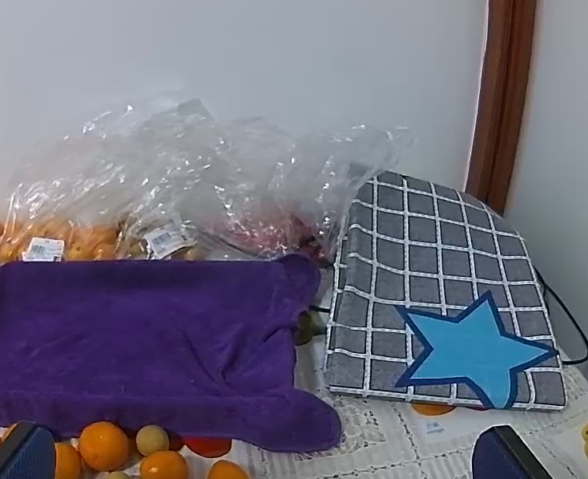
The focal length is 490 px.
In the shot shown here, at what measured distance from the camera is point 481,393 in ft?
1.327

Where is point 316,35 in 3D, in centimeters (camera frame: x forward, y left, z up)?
(64.0, -3.4, 28.0)

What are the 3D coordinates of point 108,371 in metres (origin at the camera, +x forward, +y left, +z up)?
(0.428, 0.173, -0.122)

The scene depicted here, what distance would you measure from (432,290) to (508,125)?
0.340 metres

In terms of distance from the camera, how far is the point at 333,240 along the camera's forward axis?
1.847ft

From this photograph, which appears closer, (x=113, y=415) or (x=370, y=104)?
(x=113, y=415)

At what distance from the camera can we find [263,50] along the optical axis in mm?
634

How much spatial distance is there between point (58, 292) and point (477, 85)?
0.667m

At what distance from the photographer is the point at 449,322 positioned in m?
0.488

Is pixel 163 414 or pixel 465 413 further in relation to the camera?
pixel 465 413

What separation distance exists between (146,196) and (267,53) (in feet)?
0.824

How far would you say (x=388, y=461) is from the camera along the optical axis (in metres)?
0.363

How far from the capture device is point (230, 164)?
1.927 ft

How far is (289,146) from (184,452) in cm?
32.8

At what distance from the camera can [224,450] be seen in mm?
367

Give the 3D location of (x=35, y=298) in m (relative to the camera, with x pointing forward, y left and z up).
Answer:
(0.506, 0.294, -0.063)

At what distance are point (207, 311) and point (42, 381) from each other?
189 millimetres

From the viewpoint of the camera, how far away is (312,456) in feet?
1.200

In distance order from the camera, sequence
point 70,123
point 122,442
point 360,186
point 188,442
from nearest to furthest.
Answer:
point 122,442, point 188,442, point 360,186, point 70,123

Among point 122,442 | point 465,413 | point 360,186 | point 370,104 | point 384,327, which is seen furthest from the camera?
point 370,104

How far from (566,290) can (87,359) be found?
0.613 m

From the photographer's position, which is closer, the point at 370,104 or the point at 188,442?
the point at 188,442

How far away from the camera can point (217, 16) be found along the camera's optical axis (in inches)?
23.62
